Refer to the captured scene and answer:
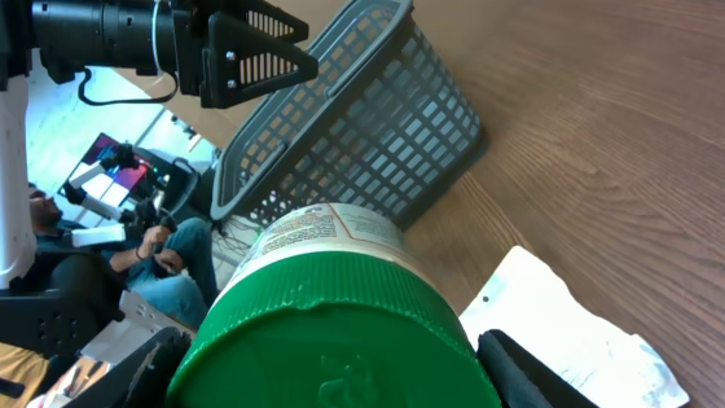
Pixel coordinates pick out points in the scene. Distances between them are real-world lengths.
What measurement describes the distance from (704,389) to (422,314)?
410 millimetres

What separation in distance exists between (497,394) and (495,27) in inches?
38.15

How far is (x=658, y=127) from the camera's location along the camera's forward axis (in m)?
0.51

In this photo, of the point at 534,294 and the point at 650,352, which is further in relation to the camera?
the point at 534,294

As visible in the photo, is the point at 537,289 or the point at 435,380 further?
the point at 537,289

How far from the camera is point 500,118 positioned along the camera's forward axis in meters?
0.73

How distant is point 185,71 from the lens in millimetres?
309

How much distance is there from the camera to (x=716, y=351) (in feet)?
1.19

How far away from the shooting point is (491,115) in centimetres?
75.4

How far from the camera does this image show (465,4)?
915mm

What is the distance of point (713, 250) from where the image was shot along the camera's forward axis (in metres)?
0.40

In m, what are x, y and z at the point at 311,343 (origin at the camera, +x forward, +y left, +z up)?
(0.072, 0.009, -0.024)

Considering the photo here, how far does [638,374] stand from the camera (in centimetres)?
35.0

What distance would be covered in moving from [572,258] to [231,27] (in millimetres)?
438

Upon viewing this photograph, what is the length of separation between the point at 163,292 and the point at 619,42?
5.998 feet

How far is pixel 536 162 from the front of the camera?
2.025 ft

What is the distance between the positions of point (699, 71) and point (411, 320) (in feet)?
2.04

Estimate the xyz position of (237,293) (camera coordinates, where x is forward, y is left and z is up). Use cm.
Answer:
(8.3, 2.5, -1.8)

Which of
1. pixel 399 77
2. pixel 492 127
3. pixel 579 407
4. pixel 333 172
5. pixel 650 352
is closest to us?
pixel 579 407

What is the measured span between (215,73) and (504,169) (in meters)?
0.48

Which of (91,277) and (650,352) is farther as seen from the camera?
(91,277)

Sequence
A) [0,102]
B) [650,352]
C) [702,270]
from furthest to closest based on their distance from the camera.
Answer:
1. [702,270]
2. [650,352]
3. [0,102]

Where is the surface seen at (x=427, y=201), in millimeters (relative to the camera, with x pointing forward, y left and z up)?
(724, -111, 5)
